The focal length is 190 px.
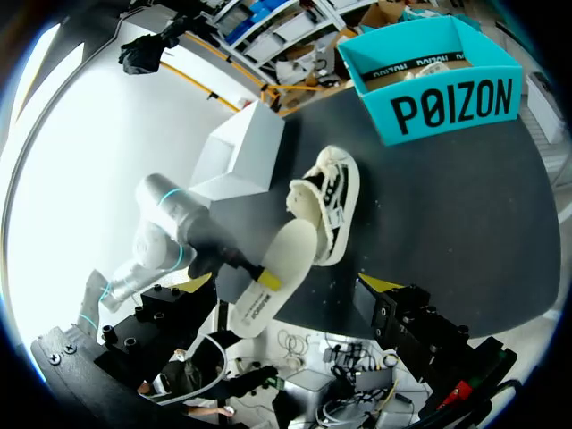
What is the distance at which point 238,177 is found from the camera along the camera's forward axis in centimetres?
51.9

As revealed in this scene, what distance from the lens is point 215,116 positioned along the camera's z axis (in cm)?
190.8

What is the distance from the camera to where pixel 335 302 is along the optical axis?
33.7 centimetres

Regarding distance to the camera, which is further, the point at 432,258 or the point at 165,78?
the point at 165,78

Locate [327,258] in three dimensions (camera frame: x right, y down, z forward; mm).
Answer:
(75, 86, 337)

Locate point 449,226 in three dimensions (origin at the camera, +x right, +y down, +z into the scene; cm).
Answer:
(28.0, 2.5, 23.6)

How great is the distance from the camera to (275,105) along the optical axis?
7.220ft

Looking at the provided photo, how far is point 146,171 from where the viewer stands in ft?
4.249

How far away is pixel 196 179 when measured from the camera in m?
0.767

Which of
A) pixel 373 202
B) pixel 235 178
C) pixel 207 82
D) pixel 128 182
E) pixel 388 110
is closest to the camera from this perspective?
pixel 388 110

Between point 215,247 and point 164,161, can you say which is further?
point 164,161

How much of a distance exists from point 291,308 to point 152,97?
84.44 inches

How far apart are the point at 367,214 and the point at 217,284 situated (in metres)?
0.556

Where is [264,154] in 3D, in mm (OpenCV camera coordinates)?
(-71, -183, 574)

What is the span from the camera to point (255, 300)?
29.5 centimetres

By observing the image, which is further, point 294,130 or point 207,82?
point 207,82

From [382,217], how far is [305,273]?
0.594 ft

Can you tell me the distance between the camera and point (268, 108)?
59.1cm

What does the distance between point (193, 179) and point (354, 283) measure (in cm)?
74.9

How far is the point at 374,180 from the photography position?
0.364m

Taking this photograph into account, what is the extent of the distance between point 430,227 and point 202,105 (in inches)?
90.57

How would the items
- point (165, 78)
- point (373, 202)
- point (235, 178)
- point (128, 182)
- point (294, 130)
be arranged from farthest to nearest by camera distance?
point (165, 78)
point (128, 182)
point (294, 130)
point (235, 178)
point (373, 202)

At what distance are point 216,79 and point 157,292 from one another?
2.477 m
